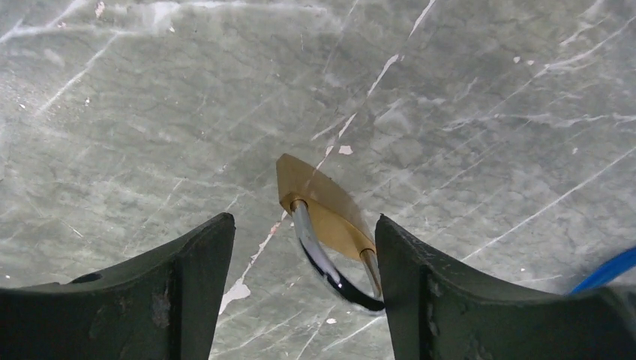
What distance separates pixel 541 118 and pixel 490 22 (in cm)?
8.0

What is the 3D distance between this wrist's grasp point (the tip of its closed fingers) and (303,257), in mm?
88

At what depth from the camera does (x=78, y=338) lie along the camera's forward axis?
0.055 meters

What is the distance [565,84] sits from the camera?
0.216 m

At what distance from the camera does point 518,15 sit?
0.191 meters

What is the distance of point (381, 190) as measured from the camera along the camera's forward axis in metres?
0.220

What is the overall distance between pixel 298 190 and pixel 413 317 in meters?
0.114

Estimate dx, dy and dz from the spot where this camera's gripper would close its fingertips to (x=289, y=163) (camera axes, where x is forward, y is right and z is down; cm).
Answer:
(4.9, -1.1, -2.9)

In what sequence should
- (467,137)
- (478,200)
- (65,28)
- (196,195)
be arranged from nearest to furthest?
(65,28)
(196,195)
(467,137)
(478,200)

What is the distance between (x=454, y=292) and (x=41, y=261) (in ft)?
0.769

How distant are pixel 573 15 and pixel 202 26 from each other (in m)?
0.221

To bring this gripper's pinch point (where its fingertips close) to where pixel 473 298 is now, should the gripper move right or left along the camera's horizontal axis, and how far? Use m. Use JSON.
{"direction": "right", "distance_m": 0.034}

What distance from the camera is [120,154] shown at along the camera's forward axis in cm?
17.8

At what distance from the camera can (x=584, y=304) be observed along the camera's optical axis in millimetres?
37

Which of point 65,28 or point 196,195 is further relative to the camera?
point 196,195

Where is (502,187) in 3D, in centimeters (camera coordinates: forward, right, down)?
(24.0, 13.8, 0.4)

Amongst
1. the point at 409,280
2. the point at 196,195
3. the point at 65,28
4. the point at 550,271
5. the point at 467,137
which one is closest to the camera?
the point at 409,280

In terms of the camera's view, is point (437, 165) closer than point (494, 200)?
Yes

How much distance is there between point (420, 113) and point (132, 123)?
168mm

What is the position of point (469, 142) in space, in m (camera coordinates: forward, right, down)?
(0.219, 0.104, -0.027)

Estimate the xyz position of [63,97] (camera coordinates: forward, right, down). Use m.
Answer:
(0.162, -0.129, -0.043)

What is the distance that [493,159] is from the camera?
0.228 meters

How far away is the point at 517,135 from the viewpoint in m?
0.224

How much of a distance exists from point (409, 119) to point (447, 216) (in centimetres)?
8.4

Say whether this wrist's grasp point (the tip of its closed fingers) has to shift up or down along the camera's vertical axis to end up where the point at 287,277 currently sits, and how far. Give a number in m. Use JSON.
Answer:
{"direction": "down", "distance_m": 0.052}

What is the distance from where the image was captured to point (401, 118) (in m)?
0.203

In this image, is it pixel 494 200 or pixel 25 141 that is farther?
pixel 494 200
